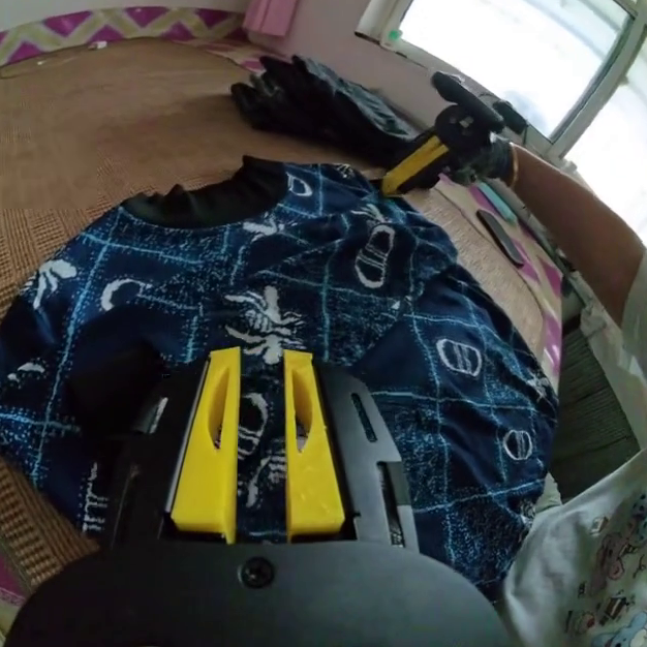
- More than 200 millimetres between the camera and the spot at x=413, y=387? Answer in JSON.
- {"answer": true}
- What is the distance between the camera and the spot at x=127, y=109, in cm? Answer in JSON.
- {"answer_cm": 43.6}
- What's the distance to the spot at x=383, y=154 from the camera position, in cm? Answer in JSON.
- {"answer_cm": 62.4}
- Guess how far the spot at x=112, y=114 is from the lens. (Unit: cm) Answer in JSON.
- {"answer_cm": 40.7}
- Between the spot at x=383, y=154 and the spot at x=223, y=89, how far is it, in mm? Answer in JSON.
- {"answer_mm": 488}
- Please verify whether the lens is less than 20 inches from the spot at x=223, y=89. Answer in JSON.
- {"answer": false}
